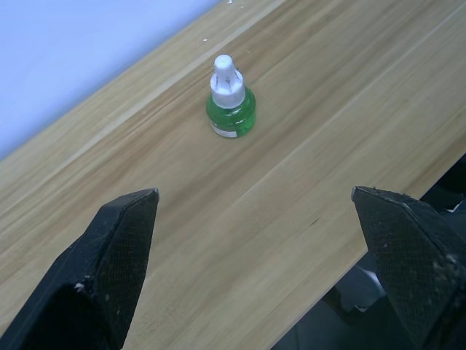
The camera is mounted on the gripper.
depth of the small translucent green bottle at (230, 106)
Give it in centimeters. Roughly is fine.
23 centimeters
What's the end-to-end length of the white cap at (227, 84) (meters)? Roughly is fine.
0.04 meters
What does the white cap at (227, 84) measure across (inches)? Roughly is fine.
1 inch
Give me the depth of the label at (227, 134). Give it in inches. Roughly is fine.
10 inches
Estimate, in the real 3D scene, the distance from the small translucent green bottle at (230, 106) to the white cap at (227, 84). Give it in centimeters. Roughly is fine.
2 centimeters
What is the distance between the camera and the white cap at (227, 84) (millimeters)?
218 millimeters
